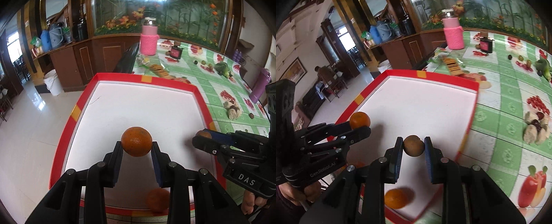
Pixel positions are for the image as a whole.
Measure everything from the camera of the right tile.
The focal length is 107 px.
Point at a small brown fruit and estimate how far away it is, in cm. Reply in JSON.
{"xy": [414, 145], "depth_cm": 11.2}
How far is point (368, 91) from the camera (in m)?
0.272
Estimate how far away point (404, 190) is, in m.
0.121
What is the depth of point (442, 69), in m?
0.285
